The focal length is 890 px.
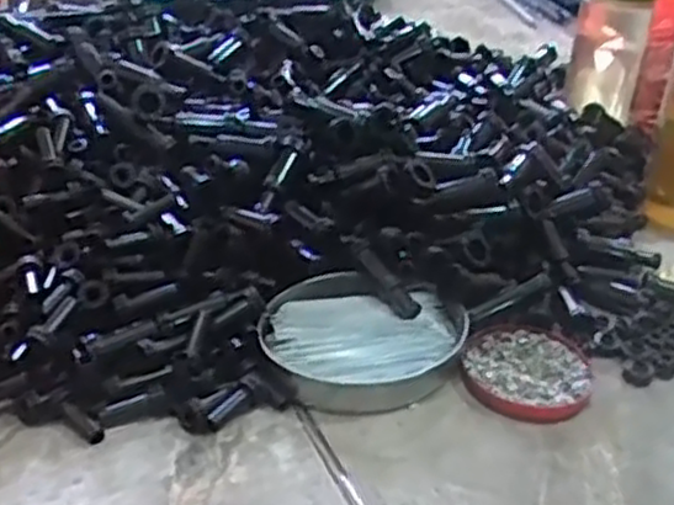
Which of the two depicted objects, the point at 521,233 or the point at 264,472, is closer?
the point at 264,472

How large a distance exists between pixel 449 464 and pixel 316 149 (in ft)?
0.862

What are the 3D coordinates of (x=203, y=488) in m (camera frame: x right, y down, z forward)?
(-0.070, 0.125, 0.472)

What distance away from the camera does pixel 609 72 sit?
0.844 metres

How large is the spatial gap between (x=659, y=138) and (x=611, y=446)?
12.30 inches

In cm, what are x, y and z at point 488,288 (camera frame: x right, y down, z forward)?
(10.1, 2.4, 59.4)

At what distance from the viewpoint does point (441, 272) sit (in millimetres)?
593

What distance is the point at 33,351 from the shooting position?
51.0 centimetres

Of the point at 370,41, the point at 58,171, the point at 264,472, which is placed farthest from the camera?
the point at 370,41

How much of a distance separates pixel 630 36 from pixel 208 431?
57.5cm

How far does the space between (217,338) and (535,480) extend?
205mm

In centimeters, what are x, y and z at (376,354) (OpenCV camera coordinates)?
(2.4, 6.3, 55.0)

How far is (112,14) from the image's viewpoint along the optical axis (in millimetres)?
770

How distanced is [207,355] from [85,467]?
96mm

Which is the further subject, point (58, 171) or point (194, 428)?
point (58, 171)

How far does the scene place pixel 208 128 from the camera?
65.1 cm

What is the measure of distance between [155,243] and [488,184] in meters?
0.236

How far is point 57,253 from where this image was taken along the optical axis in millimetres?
552

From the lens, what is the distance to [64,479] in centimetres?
47.2

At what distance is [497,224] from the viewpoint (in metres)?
0.631

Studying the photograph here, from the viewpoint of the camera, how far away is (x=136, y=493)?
466 millimetres

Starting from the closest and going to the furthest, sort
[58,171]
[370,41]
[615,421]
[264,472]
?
[264,472] → [615,421] → [58,171] → [370,41]

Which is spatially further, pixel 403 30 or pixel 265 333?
pixel 403 30
